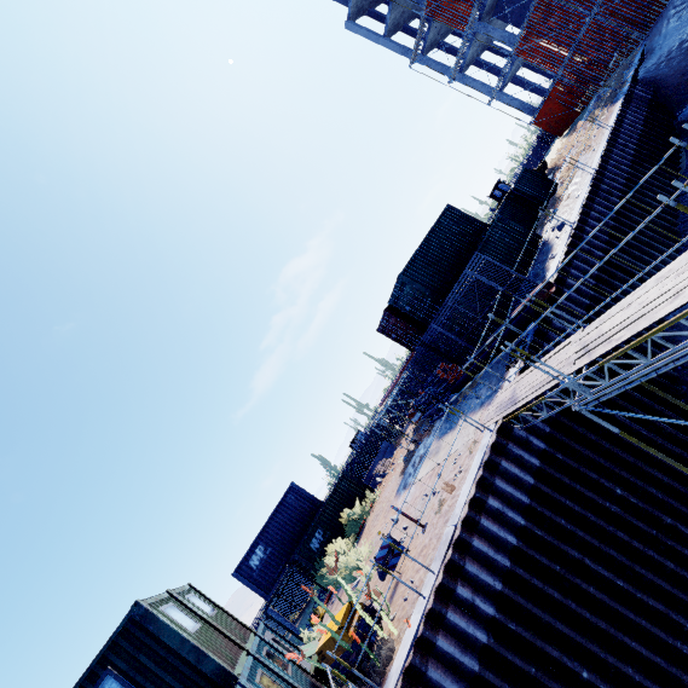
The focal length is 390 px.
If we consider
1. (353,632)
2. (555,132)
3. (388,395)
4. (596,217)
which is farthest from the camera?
(555,132)

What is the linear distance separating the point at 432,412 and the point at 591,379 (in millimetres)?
8258

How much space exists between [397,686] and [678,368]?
11.6 metres

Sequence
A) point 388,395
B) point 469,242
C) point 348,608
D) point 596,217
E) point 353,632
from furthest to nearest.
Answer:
point 388,395
point 469,242
point 596,217
point 348,608
point 353,632

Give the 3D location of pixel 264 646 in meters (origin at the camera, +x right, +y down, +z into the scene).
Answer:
(-2.29, 8.83, 11.70)

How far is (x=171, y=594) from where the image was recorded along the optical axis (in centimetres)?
1034

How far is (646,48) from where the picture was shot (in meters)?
22.1

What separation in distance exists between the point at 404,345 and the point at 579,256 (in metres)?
11.1

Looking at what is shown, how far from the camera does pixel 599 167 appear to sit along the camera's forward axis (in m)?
16.1

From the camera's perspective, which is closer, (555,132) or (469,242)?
(469,242)

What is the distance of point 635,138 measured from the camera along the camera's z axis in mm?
17478

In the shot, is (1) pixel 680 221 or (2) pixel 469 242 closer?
(1) pixel 680 221

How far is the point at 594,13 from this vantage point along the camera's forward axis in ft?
82.6

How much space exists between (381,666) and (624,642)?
514 cm

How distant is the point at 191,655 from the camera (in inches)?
316

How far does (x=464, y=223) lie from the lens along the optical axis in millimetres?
20549

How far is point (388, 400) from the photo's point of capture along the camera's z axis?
2018 cm

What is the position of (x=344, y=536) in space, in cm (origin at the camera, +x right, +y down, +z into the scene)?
(8, 1192, 2444)

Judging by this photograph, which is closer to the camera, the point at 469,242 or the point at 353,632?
the point at 353,632

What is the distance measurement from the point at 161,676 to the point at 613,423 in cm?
1212

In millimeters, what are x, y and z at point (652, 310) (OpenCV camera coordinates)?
(4984, -549, 6030)

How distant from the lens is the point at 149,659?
7946mm

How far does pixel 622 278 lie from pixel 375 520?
16.2 meters
